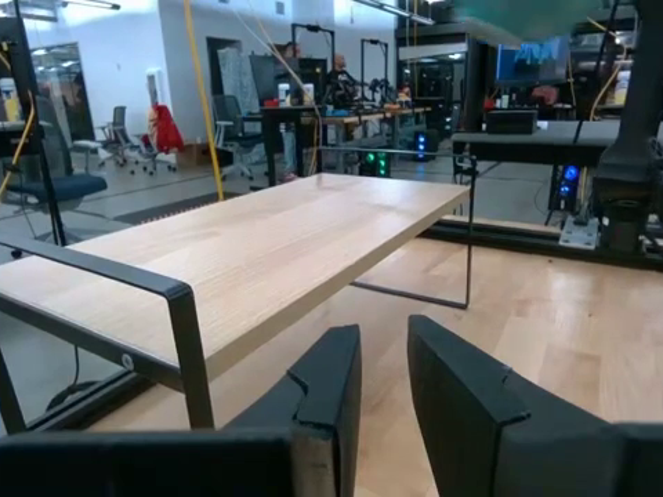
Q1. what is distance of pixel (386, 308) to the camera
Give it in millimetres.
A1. 570 mm.

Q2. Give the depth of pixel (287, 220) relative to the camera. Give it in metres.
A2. 0.402 m.

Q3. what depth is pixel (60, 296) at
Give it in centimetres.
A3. 26.7 cm.

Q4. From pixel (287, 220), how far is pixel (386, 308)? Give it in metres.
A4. 0.225 m.

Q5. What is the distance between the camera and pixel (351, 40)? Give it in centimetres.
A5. 432.4 cm.

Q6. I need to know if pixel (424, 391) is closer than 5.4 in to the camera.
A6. Yes.

